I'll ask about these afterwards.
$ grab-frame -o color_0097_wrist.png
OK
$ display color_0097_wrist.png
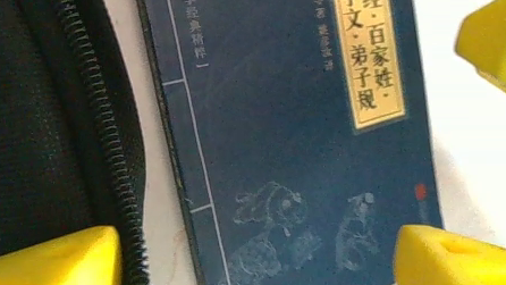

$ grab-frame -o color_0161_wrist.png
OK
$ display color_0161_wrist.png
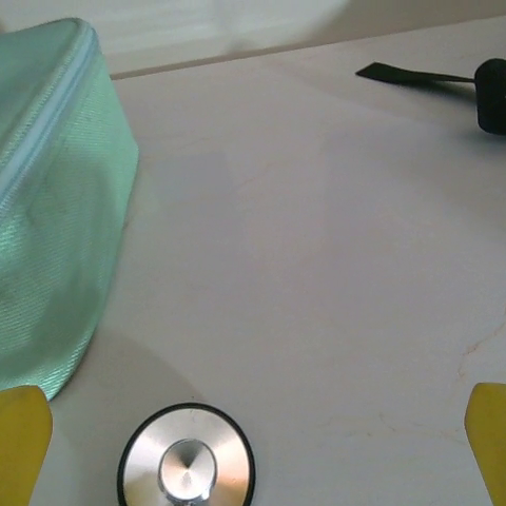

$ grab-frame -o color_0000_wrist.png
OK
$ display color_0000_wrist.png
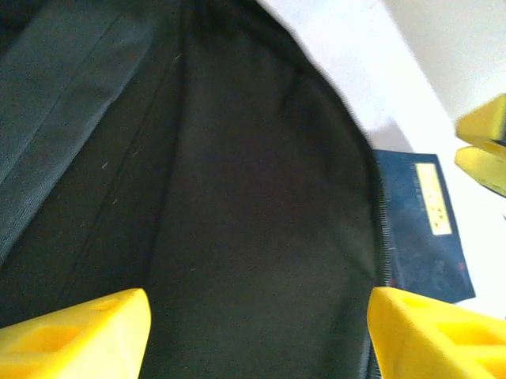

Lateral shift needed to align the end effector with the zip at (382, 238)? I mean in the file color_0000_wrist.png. 0.086 m to the right
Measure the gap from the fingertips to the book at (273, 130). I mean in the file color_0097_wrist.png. 0.096 m
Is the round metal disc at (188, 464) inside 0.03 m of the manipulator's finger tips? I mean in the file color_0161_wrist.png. no
